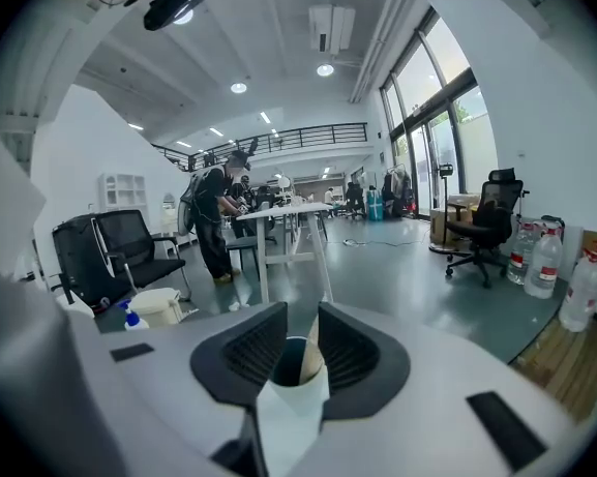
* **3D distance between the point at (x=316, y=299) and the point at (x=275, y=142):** 19.2ft
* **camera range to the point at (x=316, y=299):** 4.0ft
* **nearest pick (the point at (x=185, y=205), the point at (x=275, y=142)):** The point at (x=185, y=205)
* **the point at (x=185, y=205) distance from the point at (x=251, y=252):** 4.3ft
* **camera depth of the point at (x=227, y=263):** 5.6ft
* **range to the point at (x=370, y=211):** 12.7ft
